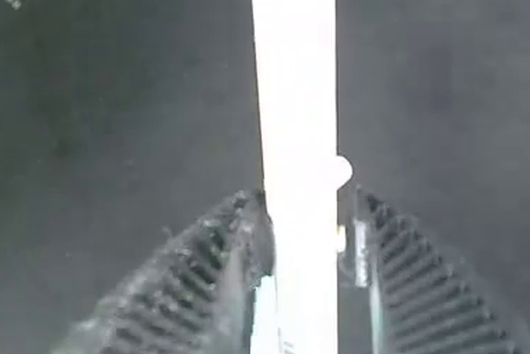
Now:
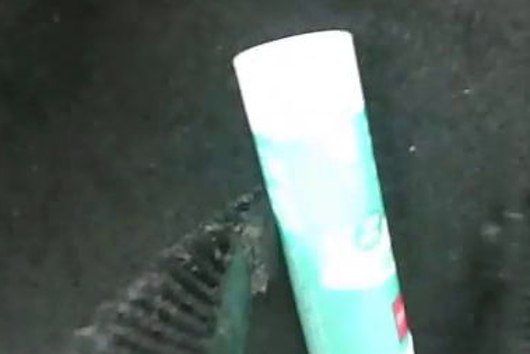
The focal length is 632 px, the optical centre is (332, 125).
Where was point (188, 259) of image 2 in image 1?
on the gripper
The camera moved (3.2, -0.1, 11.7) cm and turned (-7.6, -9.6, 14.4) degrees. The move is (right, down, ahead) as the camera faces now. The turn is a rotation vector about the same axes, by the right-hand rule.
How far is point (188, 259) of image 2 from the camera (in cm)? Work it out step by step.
Match in image 1: it moves with the camera, so can't triangulate
Depth by eye ≈ 10.8 cm
